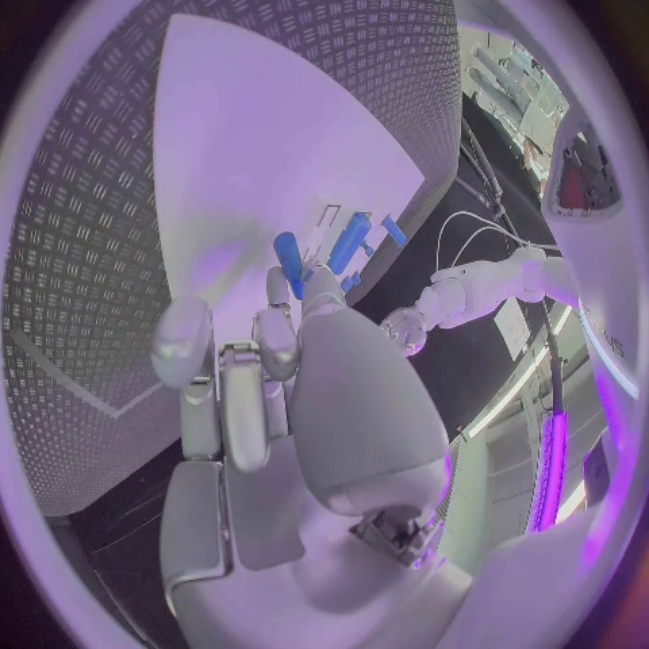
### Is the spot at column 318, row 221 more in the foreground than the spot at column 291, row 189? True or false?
false

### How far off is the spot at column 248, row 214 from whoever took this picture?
101mm

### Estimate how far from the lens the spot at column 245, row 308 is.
172mm

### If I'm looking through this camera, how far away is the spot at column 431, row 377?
972mm

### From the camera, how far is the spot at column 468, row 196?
523mm

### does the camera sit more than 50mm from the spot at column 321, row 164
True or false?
true

